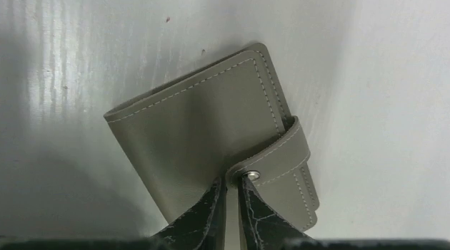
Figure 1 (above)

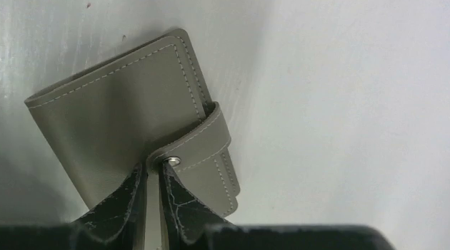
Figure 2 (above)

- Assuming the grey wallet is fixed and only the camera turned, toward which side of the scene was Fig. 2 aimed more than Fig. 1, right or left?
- right
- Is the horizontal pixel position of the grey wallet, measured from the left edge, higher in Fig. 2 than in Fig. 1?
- no
